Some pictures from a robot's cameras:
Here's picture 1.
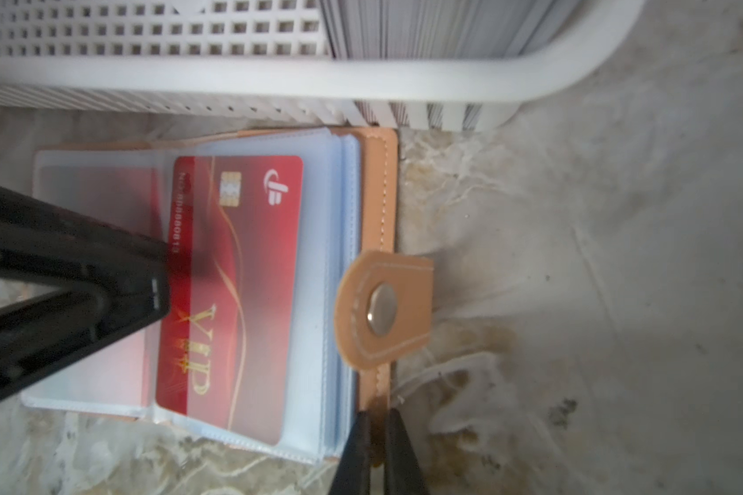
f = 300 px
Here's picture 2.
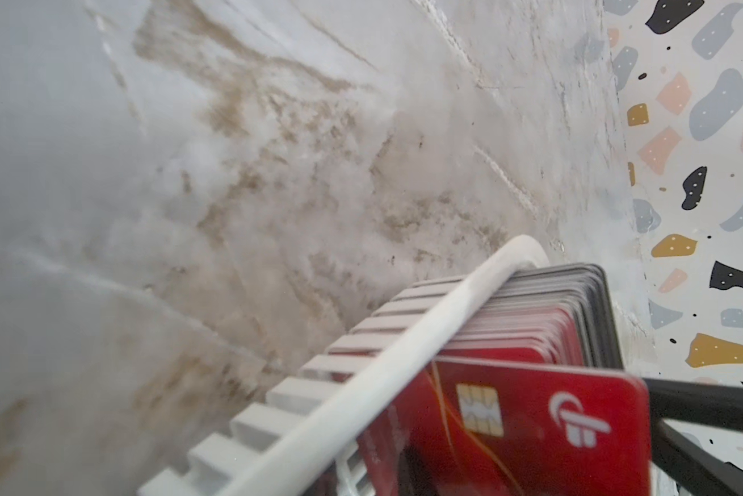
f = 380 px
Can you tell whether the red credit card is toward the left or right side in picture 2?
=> right
